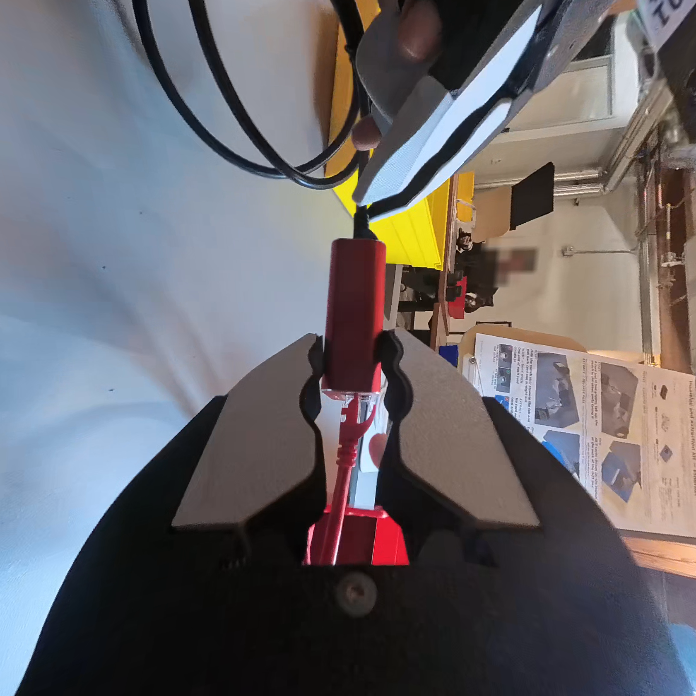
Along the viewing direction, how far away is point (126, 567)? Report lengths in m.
0.056
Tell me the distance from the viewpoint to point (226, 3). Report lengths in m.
0.212
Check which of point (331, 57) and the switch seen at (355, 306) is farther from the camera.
point (331, 57)
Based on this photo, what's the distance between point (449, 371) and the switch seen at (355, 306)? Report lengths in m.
0.048
